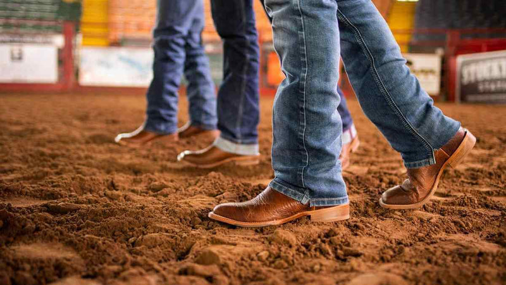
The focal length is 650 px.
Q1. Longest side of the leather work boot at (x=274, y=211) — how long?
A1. 1.0 ft.

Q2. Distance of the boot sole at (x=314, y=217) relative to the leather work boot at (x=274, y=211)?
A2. 0.3 ft.

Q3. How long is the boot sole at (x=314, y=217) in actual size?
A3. 1.0 ft.

